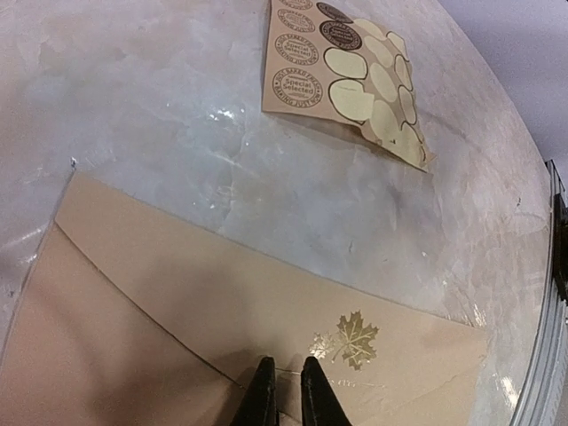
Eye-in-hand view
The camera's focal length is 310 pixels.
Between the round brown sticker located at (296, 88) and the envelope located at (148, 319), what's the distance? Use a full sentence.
The real-world distance between the round brown sticker located at (296, 88) and the envelope located at (148, 319) is approximately 11.4 cm.
